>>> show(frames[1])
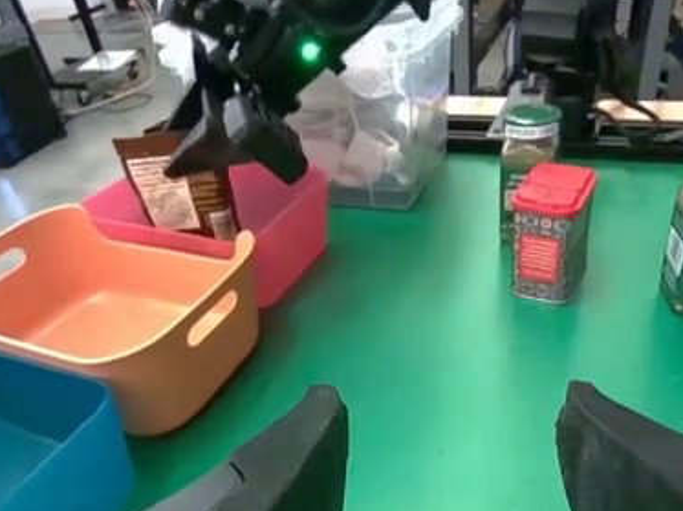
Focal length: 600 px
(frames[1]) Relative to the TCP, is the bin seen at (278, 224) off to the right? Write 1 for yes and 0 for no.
0

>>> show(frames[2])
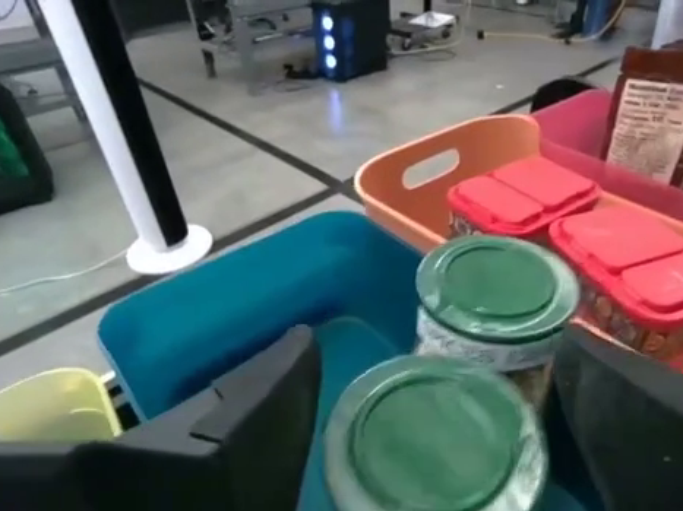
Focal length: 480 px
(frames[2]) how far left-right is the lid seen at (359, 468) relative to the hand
1.7 centimetres to the left

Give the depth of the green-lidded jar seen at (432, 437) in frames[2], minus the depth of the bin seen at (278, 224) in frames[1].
-37.5 centimetres

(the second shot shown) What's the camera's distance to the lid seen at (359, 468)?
roughly 9.6 centimetres

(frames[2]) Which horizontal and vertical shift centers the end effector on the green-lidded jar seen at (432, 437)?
0.2 centimetres to the left, 1.4 centimetres down

